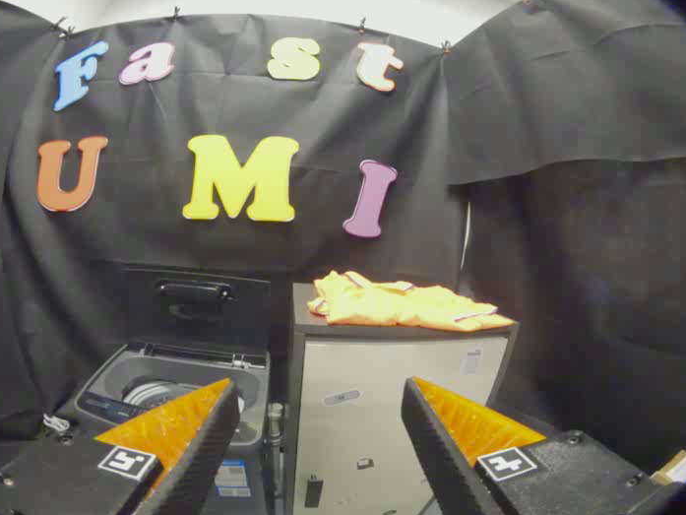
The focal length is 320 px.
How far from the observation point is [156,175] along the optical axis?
0.881m

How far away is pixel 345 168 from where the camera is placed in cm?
102.1

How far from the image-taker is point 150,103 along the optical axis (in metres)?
0.838

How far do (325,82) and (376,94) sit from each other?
0.194 m

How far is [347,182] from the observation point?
1.029 metres

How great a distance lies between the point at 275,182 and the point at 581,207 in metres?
0.901

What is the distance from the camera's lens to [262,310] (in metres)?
0.708

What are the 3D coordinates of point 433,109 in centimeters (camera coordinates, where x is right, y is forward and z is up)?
(35.5, 106.1, 65.1)

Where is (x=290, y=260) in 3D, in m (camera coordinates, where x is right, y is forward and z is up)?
(-0.171, 1.036, -0.011)

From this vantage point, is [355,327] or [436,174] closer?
[355,327]

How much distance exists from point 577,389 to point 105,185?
1.649m

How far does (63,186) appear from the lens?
795mm

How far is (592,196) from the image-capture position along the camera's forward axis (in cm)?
58.9

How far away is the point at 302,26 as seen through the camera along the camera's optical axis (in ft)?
2.996

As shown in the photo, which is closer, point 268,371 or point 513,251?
point 268,371

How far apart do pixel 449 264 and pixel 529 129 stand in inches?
23.44

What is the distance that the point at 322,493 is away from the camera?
1.585 ft

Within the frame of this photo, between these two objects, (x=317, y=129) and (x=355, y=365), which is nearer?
(x=355, y=365)

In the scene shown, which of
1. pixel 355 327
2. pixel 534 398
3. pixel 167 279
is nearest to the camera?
pixel 355 327

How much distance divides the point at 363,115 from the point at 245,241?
2.122 ft

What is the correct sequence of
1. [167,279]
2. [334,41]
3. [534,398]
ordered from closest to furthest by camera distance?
[167,279], [534,398], [334,41]

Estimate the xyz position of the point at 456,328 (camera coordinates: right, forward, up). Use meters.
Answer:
(0.179, 0.465, -0.126)

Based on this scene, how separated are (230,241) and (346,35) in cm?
104.0
